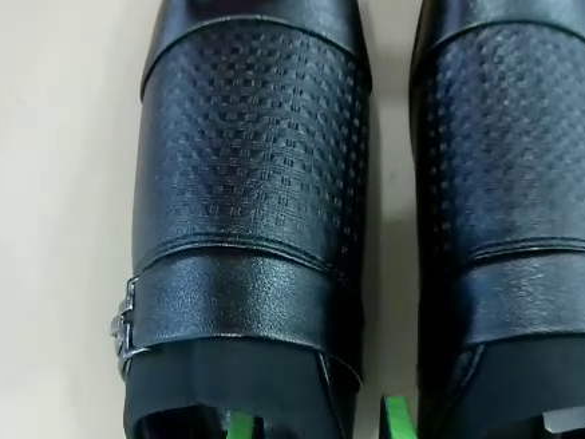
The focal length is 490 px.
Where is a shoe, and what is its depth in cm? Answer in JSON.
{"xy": [242, 308], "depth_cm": 11.4}
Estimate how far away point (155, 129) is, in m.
0.142
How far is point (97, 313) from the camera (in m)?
0.219
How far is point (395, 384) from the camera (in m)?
0.217
